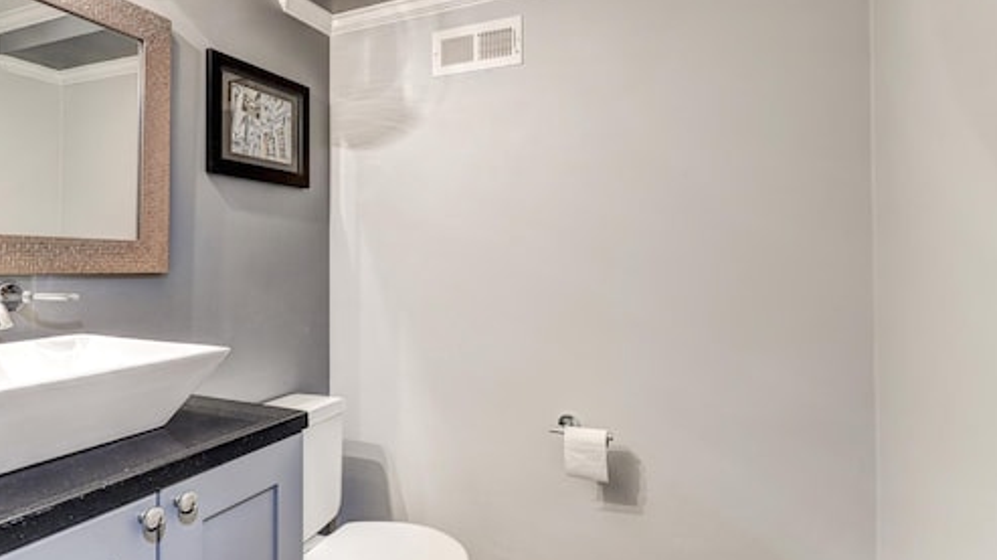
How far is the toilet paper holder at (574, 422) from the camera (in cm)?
187.6
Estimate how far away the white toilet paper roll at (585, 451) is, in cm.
177.1
